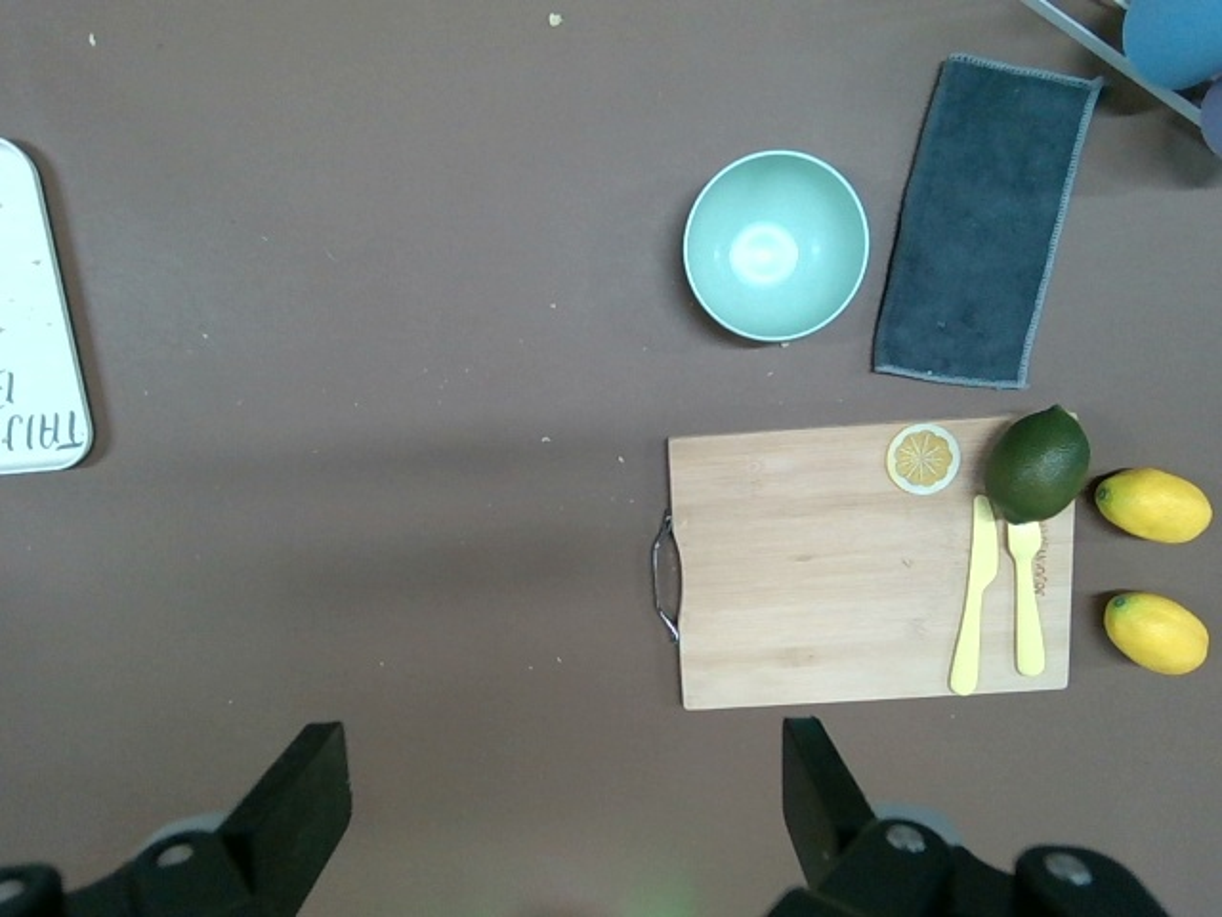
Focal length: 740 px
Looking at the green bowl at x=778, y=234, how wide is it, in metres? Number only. 0.135
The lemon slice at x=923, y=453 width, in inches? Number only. 2.3
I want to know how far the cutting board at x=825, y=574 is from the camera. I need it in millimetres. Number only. 615
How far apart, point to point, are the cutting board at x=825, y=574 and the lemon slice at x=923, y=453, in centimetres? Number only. 12.6
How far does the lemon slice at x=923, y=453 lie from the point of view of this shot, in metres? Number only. 0.595
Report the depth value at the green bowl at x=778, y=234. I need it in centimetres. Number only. 57.2
